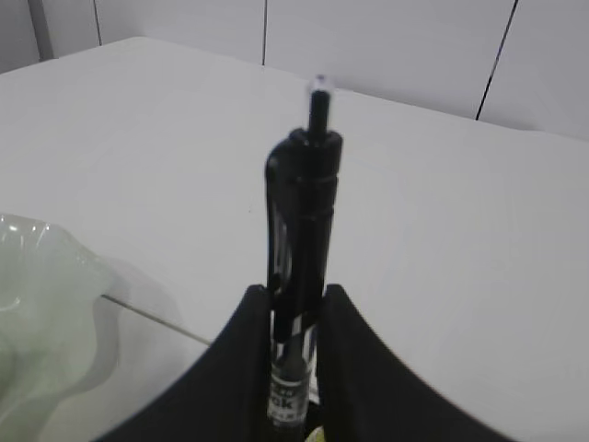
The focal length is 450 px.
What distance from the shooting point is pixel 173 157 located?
556 millimetres

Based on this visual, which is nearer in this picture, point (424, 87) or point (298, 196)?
point (298, 196)

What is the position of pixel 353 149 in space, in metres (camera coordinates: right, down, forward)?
(0.078, -0.074, 0.614)

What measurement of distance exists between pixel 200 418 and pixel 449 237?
43.2cm

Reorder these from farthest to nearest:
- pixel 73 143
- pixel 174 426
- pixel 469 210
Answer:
pixel 73 143, pixel 469 210, pixel 174 426

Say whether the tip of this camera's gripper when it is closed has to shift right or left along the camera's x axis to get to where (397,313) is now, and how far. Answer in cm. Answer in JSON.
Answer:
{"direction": "right", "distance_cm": 8.3}

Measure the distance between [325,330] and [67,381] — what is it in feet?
0.751

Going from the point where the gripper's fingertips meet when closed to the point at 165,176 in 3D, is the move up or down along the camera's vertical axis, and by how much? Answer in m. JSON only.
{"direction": "up", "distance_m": 0.057}

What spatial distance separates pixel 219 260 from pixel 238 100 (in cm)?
38.8

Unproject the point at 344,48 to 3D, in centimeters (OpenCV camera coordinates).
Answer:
(8.4, -27.2, 79.4)

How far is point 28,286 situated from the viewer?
334 millimetres

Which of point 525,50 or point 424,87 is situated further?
point 424,87

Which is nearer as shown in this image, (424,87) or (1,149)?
(1,149)

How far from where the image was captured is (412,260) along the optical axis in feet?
1.399

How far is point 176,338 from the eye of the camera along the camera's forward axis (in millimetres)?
331

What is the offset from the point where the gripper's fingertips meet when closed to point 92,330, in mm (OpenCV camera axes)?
(-118, 49, 146)

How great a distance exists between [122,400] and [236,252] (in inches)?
6.30

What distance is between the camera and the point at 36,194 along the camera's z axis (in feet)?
1.546

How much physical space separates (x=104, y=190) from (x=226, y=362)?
45.2 cm

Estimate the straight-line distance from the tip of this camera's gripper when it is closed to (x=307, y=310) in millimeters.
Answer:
14

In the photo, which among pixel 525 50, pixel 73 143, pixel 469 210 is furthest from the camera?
pixel 525 50

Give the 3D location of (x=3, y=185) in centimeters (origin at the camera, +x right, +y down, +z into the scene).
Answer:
(-31.0, -1.9, 48.2)

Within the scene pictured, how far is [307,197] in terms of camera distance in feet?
0.304

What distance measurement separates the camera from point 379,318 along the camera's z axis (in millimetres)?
362

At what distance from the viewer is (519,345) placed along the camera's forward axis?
0.348 meters

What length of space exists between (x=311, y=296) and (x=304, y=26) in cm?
77.6

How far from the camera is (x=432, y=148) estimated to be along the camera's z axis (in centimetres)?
63.4
